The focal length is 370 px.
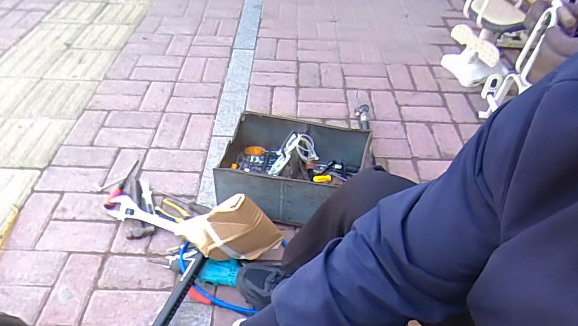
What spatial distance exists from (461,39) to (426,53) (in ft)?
0.463

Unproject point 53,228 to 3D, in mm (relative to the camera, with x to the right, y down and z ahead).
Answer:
(-651, 180, 1027)

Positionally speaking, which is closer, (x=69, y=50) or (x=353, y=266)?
(x=353, y=266)

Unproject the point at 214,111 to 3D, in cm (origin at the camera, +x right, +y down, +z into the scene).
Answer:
(-27.9, -19.1, 139.3)

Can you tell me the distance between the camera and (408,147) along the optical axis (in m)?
1.252

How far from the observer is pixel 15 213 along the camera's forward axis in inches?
41.37

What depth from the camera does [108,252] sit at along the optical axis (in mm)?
986

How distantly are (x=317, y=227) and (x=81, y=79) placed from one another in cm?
131.9

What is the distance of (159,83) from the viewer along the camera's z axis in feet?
4.919

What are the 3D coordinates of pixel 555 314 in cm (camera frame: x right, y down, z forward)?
(17.7, 10.0, 24.6)

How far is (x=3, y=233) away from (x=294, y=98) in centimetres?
99.7

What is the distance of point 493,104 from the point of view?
4.304 ft

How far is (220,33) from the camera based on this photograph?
5.664 ft

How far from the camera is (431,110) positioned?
1.371m

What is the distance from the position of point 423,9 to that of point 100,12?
1.558 meters

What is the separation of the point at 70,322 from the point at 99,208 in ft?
1.061

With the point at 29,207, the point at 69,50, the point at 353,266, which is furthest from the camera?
the point at 69,50

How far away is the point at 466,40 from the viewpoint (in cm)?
148.9

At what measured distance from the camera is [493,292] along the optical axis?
299mm

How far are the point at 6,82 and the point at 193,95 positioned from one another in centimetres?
71.7

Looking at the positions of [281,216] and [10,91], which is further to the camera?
[10,91]

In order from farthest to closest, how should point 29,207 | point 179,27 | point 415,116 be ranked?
point 179,27, point 415,116, point 29,207
